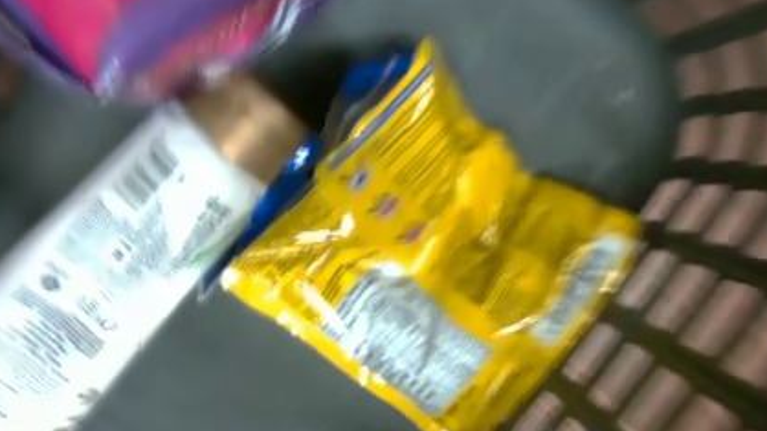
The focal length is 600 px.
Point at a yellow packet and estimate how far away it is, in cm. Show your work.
Position in the image: (441, 265)
Endpoints: (343, 371), (520, 167)
Apparent size = √((520 − 343)² + (371 − 167)²) = 270 px
Physical size ≈ 12.3 cm
Depth = focal length × physical size ÷ apparent size = 600 × 12.3 ÷ 270 = 27.3 cm
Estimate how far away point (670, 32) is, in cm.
23.4
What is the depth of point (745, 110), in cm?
22.9
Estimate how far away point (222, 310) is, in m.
0.262
